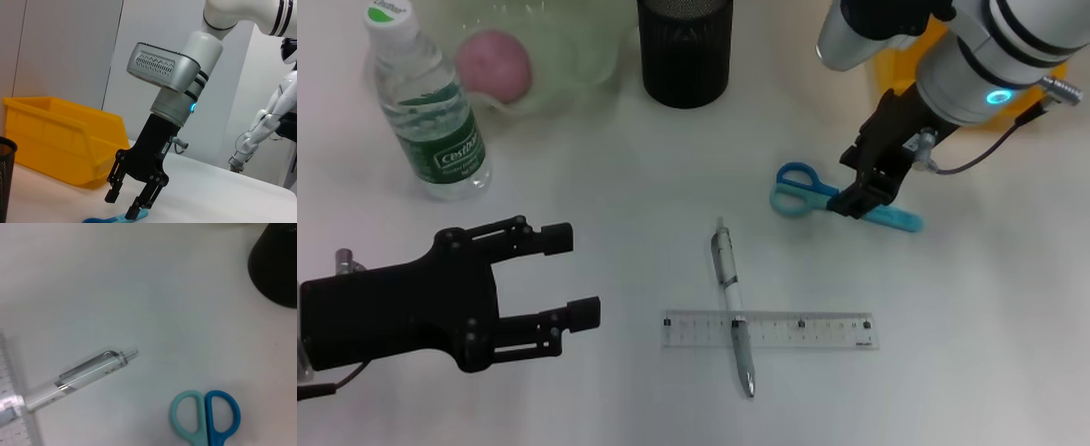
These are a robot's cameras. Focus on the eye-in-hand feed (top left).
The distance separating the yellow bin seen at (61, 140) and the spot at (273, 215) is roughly 444 mm.
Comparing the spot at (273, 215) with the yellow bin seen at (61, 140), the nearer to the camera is the yellow bin seen at (61, 140).
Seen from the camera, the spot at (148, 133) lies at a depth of 414 mm.
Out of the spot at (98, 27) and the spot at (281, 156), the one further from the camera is the spot at (281, 156).
